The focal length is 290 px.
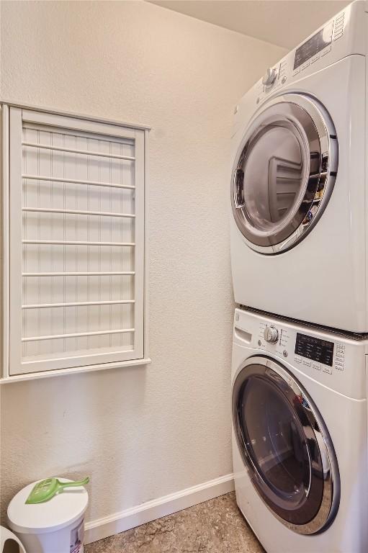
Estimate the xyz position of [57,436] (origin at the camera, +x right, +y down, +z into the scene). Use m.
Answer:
(-0.55, 0.70, 1.28)

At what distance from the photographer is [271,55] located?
1.66 meters

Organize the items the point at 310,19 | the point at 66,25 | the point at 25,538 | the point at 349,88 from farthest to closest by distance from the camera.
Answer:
1. the point at 310,19
2. the point at 66,25
3. the point at 25,538
4. the point at 349,88

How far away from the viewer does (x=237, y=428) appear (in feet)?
4.52

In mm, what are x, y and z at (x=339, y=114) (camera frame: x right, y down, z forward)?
(468, -489, 883)

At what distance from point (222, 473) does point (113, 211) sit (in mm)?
1528

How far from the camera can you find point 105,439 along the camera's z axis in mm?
1362

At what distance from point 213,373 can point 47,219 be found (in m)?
1.12

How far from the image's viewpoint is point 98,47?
4.28 feet

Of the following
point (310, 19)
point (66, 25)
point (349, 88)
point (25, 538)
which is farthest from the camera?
point (310, 19)

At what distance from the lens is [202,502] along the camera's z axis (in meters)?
1.58

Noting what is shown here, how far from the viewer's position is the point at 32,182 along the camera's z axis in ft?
4.02

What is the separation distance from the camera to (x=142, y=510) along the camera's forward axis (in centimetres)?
144

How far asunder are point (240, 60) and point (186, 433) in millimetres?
2011

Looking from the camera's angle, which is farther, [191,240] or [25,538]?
[191,240]

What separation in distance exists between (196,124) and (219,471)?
1.87 metres

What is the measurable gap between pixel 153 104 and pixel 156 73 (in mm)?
152

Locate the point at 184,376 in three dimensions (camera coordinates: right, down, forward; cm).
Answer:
(0, 52, 152)

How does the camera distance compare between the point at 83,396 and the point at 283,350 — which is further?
the point at 83,396

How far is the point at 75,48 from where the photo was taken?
4.16 feet

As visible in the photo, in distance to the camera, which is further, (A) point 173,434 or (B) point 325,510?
(A) point 173,434

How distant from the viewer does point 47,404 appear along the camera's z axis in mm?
1257

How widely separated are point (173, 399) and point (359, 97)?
1437 millimetres
